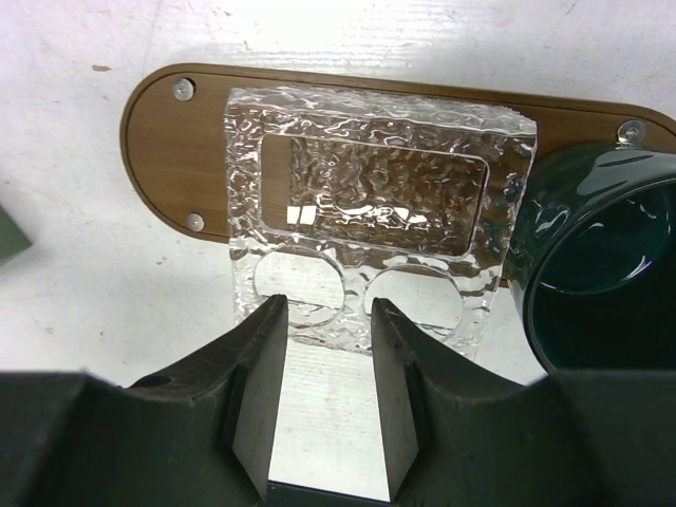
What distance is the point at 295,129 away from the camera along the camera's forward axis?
13.5cm

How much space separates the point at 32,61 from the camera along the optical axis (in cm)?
25.9

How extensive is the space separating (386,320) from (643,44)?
0.195 m

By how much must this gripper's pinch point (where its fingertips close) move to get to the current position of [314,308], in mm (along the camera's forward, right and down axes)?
(14, -6, 3)

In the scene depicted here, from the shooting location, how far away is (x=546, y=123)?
0.194 m

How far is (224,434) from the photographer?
0.066m

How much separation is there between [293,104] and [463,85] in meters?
0.122

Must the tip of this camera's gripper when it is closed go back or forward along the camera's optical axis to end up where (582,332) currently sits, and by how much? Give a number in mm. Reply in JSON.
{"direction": "forward", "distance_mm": 39}

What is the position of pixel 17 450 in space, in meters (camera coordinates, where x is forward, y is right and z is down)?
(0.029, -0.023, 0.014)

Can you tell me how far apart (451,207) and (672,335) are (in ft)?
0.378

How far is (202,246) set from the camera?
0.290m

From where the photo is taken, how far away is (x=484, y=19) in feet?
0.672

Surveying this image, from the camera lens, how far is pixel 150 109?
8.99 inches

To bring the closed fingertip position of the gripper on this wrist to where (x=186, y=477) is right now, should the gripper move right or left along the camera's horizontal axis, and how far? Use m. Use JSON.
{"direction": "left", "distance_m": 0.018}

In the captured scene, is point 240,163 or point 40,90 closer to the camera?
point 240,163

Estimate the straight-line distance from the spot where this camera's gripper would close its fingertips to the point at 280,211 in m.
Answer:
0.037

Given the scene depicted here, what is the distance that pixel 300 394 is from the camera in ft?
1.079

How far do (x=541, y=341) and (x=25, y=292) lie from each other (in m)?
0.384

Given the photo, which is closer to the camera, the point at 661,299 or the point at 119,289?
the point at 661,299

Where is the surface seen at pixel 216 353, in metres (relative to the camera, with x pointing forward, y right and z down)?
(0.090, -0.026, 0.022)

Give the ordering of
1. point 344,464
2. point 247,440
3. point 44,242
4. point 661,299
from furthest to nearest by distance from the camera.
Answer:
point 344,464
point 44,242
point 661,299
point 247,440

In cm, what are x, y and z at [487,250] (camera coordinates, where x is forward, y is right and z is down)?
(14.0, 5.1, 0.0)

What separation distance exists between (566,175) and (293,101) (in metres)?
0.108

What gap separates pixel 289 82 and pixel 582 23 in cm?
14.4

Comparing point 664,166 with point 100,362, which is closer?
point 664,166

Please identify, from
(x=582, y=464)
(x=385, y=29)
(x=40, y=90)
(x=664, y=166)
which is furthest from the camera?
(x=40, y=90)

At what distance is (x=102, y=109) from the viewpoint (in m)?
0.263
